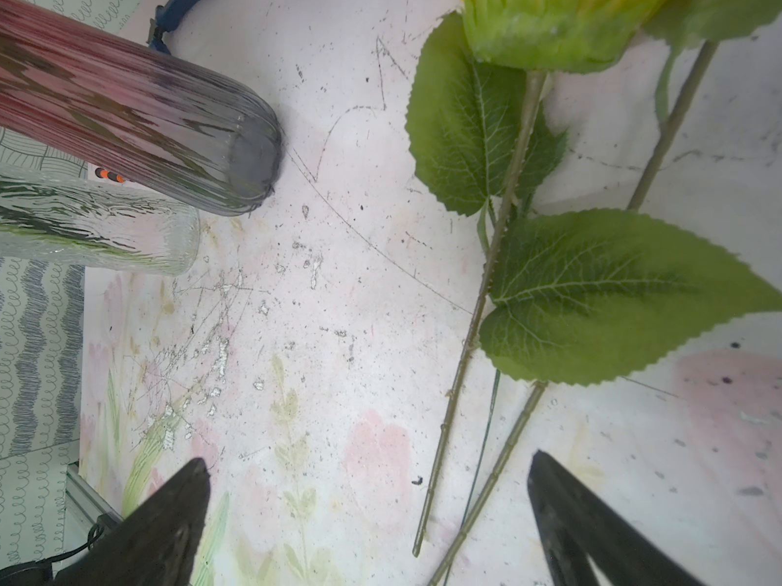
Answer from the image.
How far must the end effector move forward until its tips are level with the thin stem @ (482,297)?
[a] 3.2 inches
[b] 1.6 inches
-> [a]
From the hand camera, give the thin stem @ (482,297)'s vertical offset from the gripper centerline. Report lengths in inches.
-> 0.4 inches up
Sideways distance, fingertips to the thin stem @ (482,297)?
[a] 2.2 inches to the left
[b] 2.2 inches to the right
-> [b]
